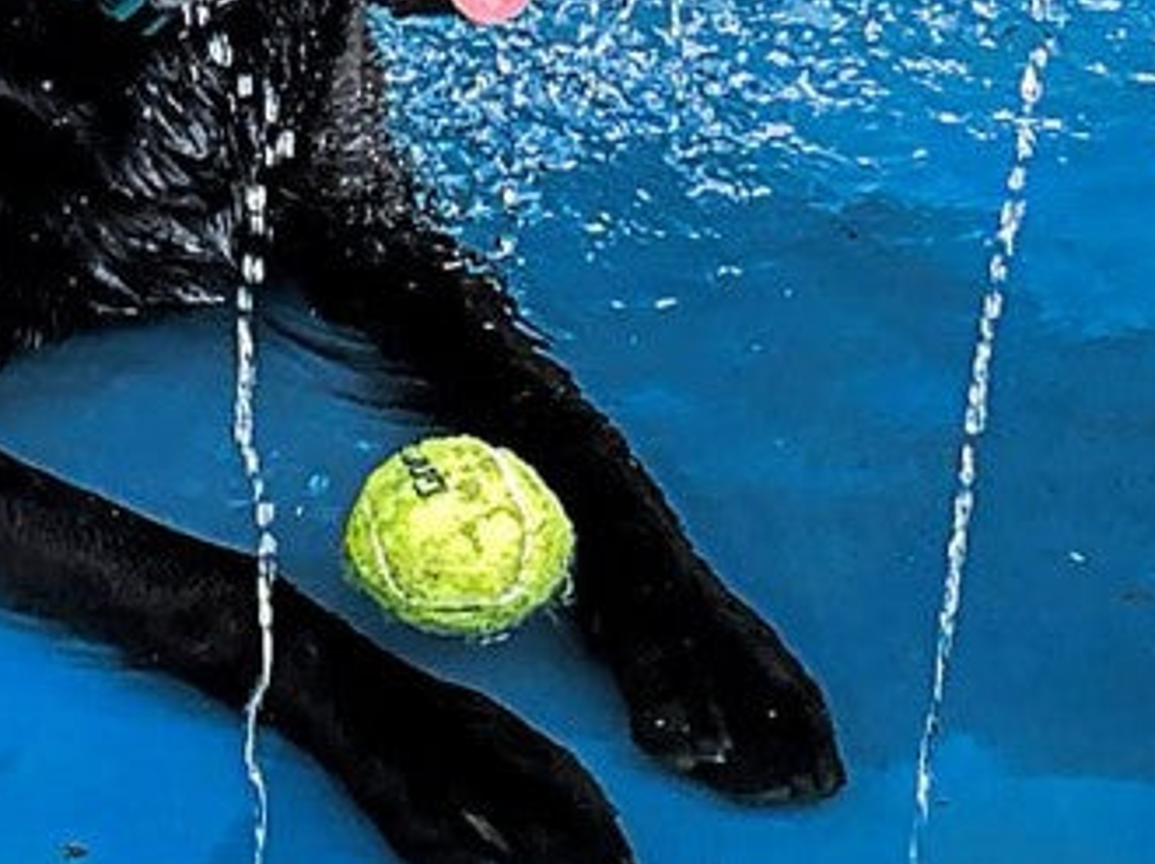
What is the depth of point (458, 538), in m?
2.664
